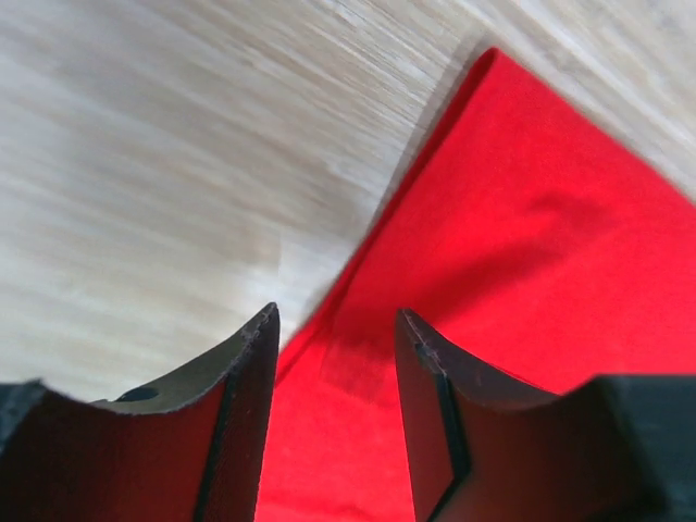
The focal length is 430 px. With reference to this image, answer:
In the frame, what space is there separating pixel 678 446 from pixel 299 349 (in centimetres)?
16.3

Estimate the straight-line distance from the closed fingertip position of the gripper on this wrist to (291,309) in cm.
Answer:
3.4

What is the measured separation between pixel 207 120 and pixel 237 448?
0.099 metres

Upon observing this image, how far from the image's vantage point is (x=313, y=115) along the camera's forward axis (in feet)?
0.462

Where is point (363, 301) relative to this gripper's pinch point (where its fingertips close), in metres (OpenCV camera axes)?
(0.010, -0.002, 0.030)

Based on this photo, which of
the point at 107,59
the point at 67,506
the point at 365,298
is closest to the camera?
the point at 67,506

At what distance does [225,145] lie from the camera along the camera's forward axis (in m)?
0.140

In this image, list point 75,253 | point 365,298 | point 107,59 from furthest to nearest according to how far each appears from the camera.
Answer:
point 365,298 → point 75,253 → point 107,59

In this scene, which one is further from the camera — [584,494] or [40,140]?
[40,140]

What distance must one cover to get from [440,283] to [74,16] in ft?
0.500

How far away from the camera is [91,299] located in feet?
0.523

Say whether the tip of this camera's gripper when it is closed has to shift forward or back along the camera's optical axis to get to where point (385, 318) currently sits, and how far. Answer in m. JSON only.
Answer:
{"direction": "forward", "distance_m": 0.036}

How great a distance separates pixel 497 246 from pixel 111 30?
0.153 metres

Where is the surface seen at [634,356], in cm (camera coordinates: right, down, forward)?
(15.2, 5.0, 22.5)

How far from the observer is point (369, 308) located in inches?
7.14

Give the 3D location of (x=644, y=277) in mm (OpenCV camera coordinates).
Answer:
(139, 7, 199)

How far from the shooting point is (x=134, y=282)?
15.9 centimetres

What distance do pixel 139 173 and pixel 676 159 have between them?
0.676 feet

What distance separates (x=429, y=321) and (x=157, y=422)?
0.151m

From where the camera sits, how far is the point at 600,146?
16.2 cm

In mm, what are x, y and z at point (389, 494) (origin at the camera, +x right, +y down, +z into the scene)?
(24, 136, 251)

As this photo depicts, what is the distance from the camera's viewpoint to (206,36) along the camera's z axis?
4.91 inches

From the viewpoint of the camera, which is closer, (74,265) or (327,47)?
(327,47)

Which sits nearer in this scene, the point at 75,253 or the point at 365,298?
the point at 75,253

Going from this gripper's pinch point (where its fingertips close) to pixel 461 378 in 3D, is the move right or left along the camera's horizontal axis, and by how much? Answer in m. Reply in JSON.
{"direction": "right", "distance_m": 0.026}

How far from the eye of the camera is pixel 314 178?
0.496 ft

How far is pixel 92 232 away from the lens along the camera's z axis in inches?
5.79
